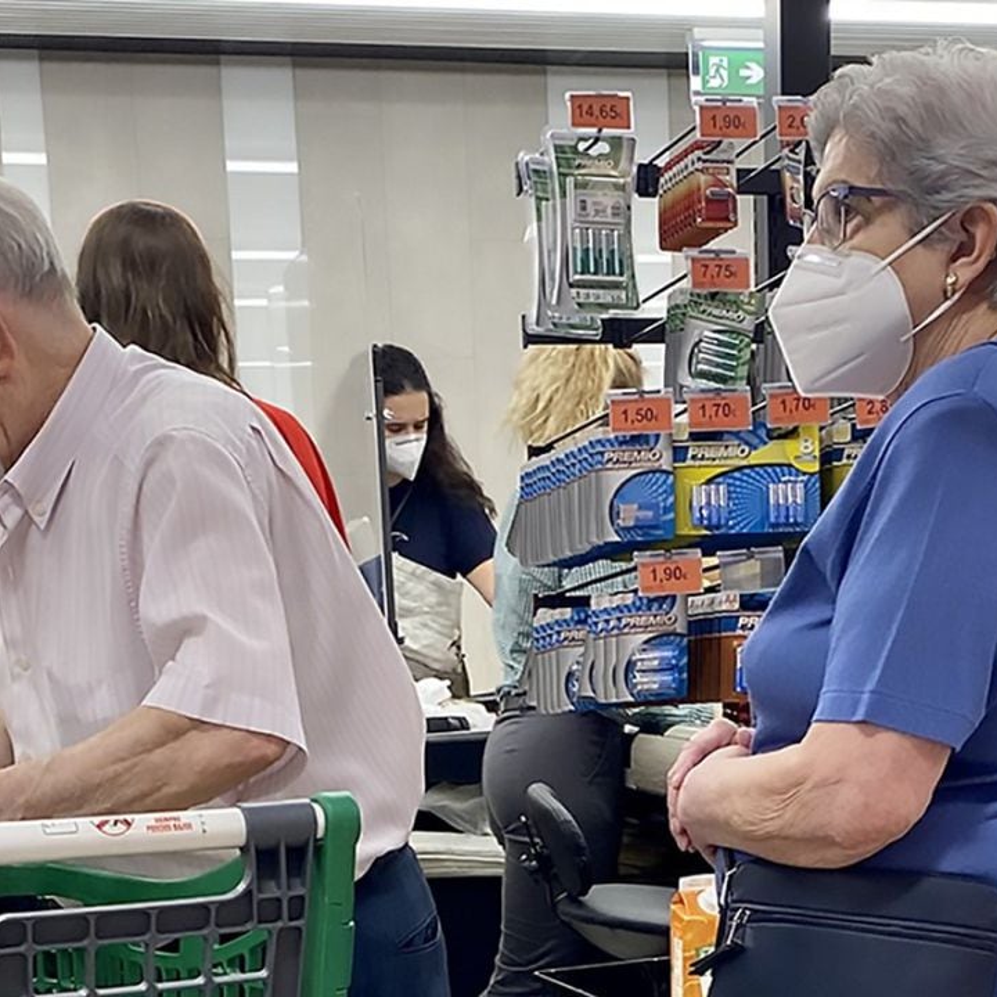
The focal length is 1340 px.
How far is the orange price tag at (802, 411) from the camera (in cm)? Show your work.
Edges: (766, 408), (830, 408)
Real span ≈ 11.4 cm
Span in pixels = 830 − 766 = 64 px
Depth = focal length × real span ÷ span in pixels = 1340 × 11.4 ÷ 64 = 238.7 cm
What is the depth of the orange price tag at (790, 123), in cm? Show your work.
Edges: (792, 97), (792, 143)
Real span ≈ 8.5 cm
Span in pixels = 143 − 97 = 46 px
Depth = focal length × real span ÷ span in pixels = 1340 × 8.5 ÷ 46 = 247.6 cm
